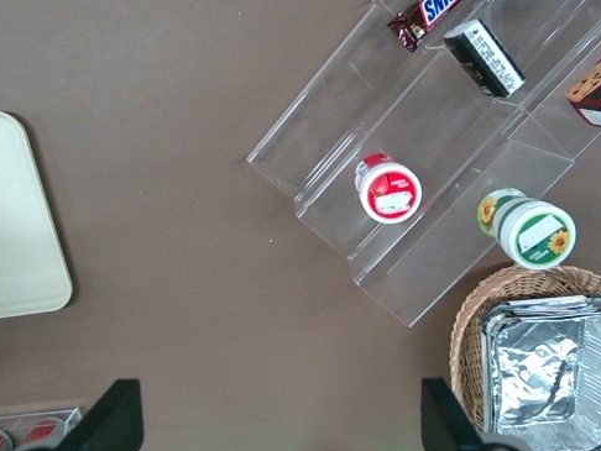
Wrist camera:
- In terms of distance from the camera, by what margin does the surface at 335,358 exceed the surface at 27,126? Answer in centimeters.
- Around 9.8 centimetres
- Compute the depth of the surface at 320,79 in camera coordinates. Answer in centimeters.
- Around 55.0 centimetres
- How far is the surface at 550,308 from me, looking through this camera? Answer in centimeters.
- Around 57.9 centimetres
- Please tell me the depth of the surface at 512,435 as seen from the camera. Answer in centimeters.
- Around 63.5 centimetres
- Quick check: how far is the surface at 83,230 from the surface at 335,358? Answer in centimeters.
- Around 36.3 centimetres
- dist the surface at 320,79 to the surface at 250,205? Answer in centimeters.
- Around 17.2 centimetres
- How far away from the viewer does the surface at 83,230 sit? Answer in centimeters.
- Around 61.1 centimetres
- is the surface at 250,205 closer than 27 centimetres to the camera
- No
